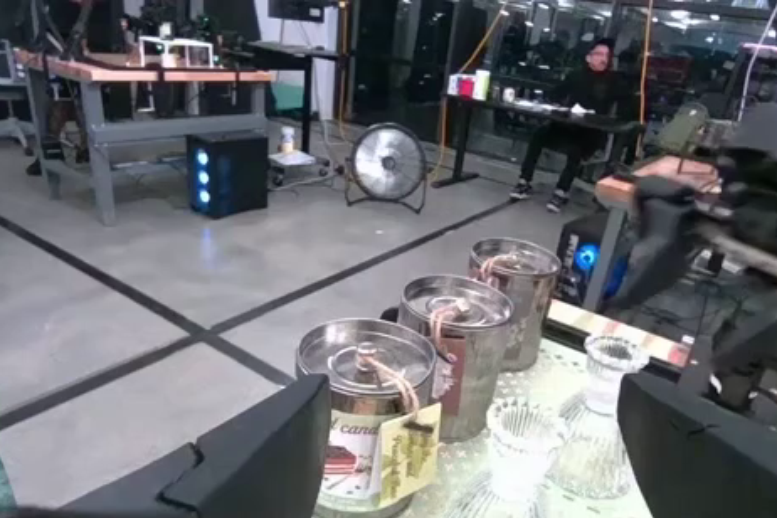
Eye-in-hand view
Q1. L/R offset to the tag seen at (404, 454) from the tips? Reply in plain English.
A1. Best guess: 2.2 cm to the left.

Q2. If I'm looking through this camera, how far away is the tag seen at (404, 454)? Reply in plain English.
A2. Looks like 25.9 cm.

Q3. on the wrist cam picture how far up or down is the tag seen at (404, 454) from where the fingers aim
Reply in plain English.
A3. Roughly 9.9 cm down.

